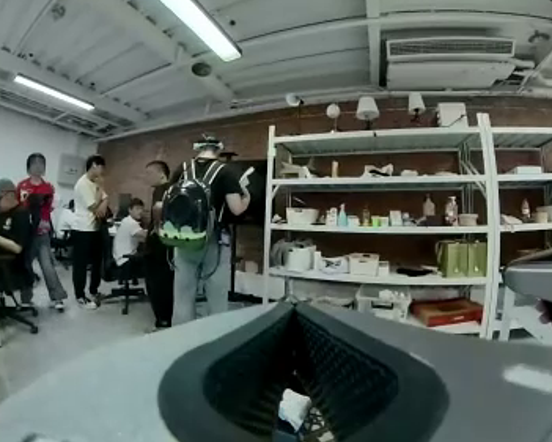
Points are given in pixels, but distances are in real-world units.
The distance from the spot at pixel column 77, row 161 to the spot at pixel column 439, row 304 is 20.5 ft.
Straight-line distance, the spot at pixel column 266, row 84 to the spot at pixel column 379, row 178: 6.7 ft.
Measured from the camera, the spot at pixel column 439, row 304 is 6.3 ft away.
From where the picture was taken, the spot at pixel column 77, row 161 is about 13.1 ft away.
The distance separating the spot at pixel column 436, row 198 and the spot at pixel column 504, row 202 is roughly 2.4 ft.
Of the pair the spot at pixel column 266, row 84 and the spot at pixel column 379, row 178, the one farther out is the spot at pixel column 266, row 84.
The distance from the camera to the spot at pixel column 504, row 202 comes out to 6.0 ft.
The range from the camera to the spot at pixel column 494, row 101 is 6.2 ft.
